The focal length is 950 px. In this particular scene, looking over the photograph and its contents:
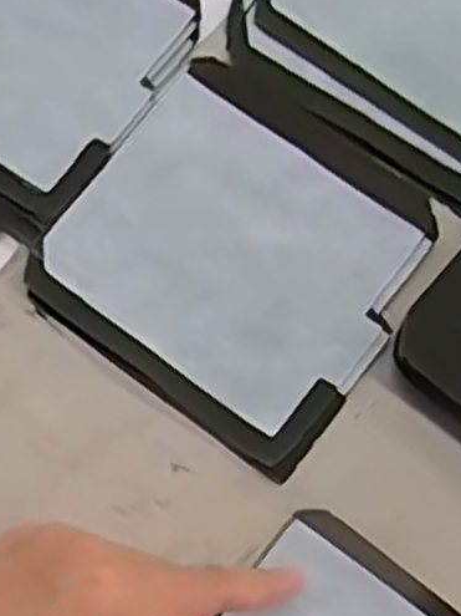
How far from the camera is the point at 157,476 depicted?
0.371m

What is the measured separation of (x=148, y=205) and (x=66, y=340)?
6.7 cm

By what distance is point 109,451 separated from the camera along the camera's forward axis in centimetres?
37.1

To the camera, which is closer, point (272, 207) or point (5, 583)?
point (5, 583)

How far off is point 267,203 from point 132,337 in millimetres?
82

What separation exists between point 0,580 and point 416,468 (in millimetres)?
168

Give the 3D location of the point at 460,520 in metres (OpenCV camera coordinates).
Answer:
(0.090, 0.083, 0.372)

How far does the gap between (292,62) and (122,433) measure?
0.181 metres

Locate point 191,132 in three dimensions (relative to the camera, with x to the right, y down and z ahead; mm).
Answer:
(-17, -75, 420)

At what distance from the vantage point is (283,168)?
1.364 ft

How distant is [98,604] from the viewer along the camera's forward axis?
0.295 metres

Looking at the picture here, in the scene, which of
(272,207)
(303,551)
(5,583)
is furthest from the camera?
(272,207)

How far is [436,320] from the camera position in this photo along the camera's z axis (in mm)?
380

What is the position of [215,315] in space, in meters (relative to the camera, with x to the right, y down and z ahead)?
(-0.006, 0.003, 0.391)

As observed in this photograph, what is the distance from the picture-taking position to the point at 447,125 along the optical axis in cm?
42.1

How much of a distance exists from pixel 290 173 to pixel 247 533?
15.4 centimetres

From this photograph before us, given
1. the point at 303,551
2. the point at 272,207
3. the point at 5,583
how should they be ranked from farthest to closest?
the point at 272,207
the point at 303,551
the point at 5,583

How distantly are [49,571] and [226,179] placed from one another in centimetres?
18.7

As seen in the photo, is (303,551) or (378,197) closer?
(303,551)

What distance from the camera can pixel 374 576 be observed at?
36.2cm

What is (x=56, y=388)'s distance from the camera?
0.380m

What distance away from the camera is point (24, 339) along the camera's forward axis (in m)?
0.388

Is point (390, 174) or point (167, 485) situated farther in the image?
point (390, 174)
